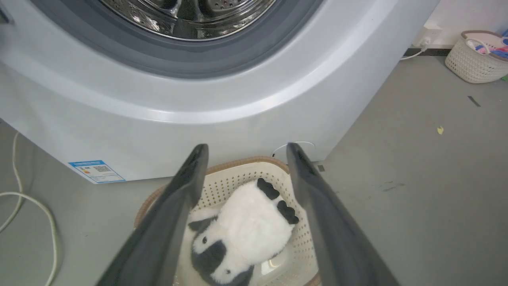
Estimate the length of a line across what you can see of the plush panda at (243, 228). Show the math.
Actual size ≈ 20.4 cm
Edge pixels: (196, 270), (280, 197)
Size in the image = √((280 − 196)² + (270 − 197)²) = 111 px
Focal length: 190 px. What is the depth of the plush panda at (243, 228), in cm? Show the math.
Distance from the camera = focal length × actual size ÷ size in the image = 190 × 20.4 ÷ 111 = 34.9 cm
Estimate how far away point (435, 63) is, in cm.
92.2
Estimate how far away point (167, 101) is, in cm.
31.6
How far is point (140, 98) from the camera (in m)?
0.304
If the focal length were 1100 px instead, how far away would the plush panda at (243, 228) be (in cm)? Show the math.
Distance from the camera = focal length × actual size ÷ size in the image = 1100 × 20.4 ÷ 111 = 202.2 cm
